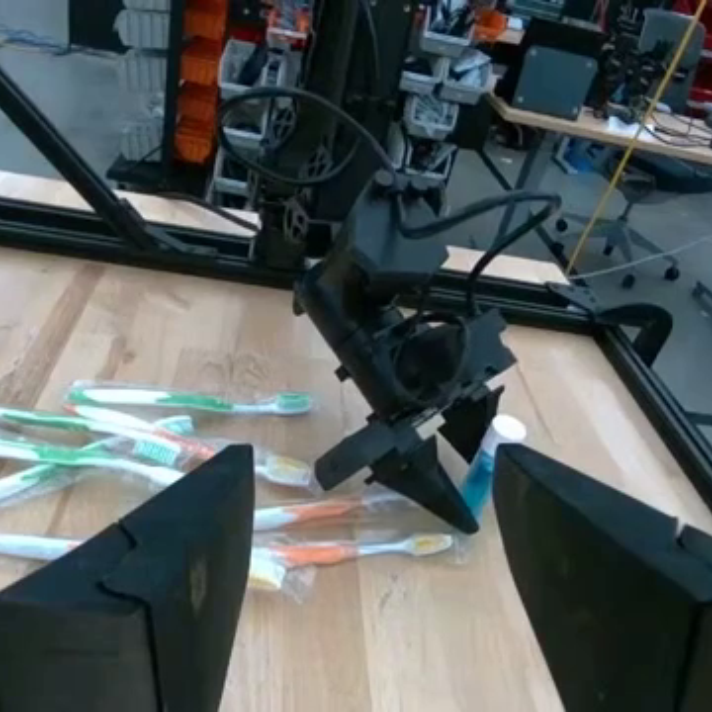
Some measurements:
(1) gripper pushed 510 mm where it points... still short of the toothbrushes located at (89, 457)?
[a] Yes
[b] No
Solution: b
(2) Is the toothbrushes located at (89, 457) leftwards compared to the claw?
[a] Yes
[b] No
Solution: a
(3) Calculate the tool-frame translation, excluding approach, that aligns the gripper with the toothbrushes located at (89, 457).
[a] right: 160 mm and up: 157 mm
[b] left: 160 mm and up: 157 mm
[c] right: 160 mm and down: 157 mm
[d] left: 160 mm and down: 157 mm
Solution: d
